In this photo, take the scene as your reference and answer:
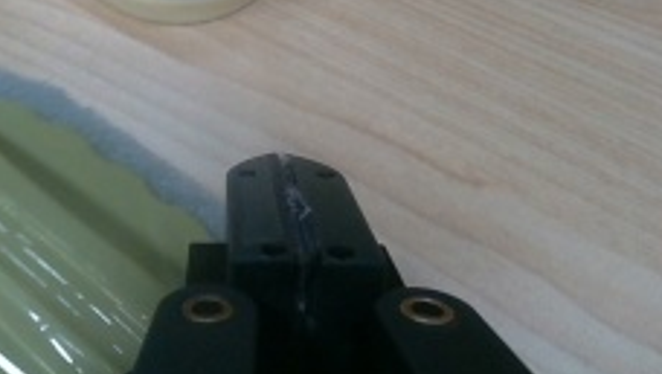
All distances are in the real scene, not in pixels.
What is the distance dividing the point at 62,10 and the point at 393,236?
11.7 cm

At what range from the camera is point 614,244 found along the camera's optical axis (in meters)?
0.18

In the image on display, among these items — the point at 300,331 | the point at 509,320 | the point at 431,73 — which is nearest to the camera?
the point at 300,331

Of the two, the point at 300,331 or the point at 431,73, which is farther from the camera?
the point at 431,73

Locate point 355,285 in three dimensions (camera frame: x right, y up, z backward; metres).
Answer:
(0.003, -0.013, -0.083)

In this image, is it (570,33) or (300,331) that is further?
(570,33)

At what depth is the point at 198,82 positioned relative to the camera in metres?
0.18

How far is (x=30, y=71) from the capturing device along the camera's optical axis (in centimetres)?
16.8

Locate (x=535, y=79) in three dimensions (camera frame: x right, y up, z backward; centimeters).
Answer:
(5.8, 3.1, -19.7)

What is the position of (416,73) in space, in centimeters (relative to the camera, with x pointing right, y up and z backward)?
(2.4, 3.3, -19.1)

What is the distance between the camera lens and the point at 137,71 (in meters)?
0.17

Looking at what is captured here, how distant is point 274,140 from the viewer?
6.77 inches

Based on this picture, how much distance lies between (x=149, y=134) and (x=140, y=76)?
20 mm

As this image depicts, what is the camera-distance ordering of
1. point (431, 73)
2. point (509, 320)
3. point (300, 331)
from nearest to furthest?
point (300, 331) → point (509, 320) → point (431, 73)

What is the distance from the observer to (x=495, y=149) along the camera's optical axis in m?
0.18

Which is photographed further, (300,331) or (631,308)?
(631,308)

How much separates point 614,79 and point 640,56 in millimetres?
14

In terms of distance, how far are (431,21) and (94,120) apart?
0.11 m

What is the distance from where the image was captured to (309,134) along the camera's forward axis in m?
0.17

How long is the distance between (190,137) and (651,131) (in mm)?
129

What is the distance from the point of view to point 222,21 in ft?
0.61

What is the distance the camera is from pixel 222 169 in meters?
0.17
